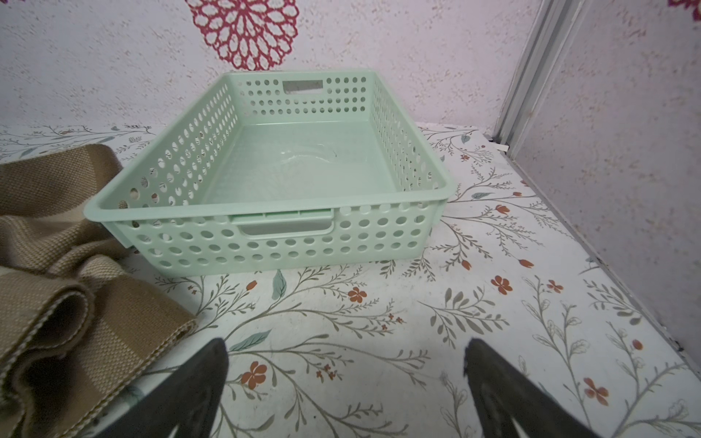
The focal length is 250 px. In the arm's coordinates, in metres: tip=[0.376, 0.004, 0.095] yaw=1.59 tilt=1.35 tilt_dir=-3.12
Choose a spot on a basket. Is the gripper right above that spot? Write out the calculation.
Basket: pixel (295, 172)
Spot straight below the gripper: (350, 420)
Gap right in the picture ≈ -0.077 m
Gap up in the picture ≈ 0.260 m
Picture right, in the arm's axes = (cos(yaw), sin(yaw)) = (cos(1.59), sin(1.59)) = (-0.019, 1.000)
Picture up, in the arm's axes = (-sin(yaw), cos(yaw)) = (-1.000, -0.019)
Move = gap right * picture right + gap up * picture up = -0.077 * (-0.019, 1.000) + 0.260 * (-1.000, -0.019) = (-0.259, -0.082) m
New position = tip + move = (0.376, 0.004) + (-0.259, -0.082) = (0.117, -0.078) m
Length of the move = sqrt((-0.259)^2 + (-0.082)^2) = 0.272 m
Lined up (within 0.02 m)? 0.272 >= 0.02, so no
